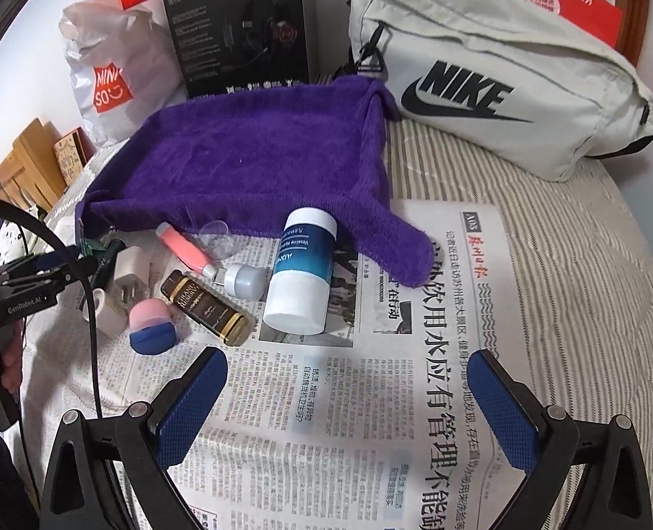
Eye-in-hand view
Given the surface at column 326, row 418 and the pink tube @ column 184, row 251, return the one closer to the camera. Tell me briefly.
Looks like the surface at column 326, row 418.
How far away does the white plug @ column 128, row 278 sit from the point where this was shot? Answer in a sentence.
It's about 18.5 cm away.
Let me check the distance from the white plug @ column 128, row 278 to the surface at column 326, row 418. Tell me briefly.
Close to 18.0 cm.
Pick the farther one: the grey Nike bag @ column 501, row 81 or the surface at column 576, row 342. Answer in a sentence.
The grey Nike bag @ column 501, row 81 sits farther back.
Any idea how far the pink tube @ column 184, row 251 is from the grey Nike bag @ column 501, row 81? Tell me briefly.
Around 32.1 cm.
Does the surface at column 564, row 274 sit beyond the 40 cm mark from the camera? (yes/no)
no
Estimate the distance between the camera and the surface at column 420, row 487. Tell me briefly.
Estimated at 11.1 cm.
